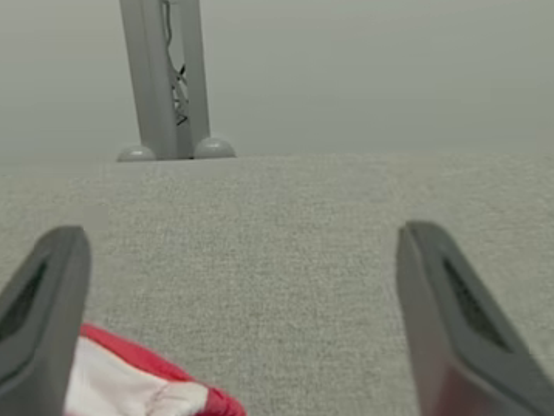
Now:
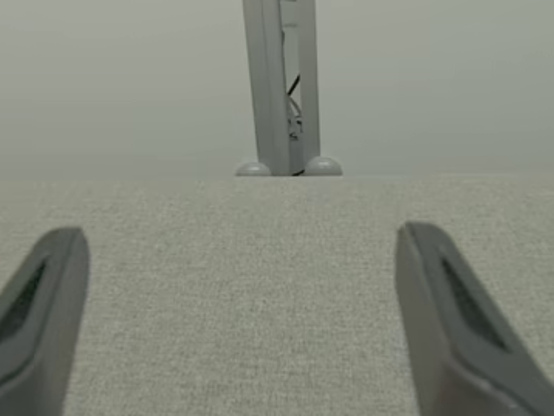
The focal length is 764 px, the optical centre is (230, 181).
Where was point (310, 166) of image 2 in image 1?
[199, 148]
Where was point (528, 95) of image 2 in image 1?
[429, 70]
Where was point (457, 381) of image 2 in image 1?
on the gripper
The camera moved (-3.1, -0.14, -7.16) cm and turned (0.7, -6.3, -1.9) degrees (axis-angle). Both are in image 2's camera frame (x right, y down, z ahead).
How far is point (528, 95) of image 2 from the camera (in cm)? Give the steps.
Match in image 1: (429, 70)
Lens distortion: small
With the camera's turn undone = (429, 70) rotated by (-0.7, 6.3, 1.9) degrees = (525, 84)
Parallax in y = 84 - 95 = -11 px
Pixels from centre = 84 - 181 = -97 px
Depth = (focal length * move down - pixels from centre * move ahead) / parallax = (764 * (-0.14) - (-97) * (-7.16)) / (-11) = (-106.96 - 694.52) / (-11) = -801.48 / (-11) = 72.9 cm
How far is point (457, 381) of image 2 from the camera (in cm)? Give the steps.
Match in image 1: it moves with the camera, so can't triangulate
Depth: about 8.1 cm
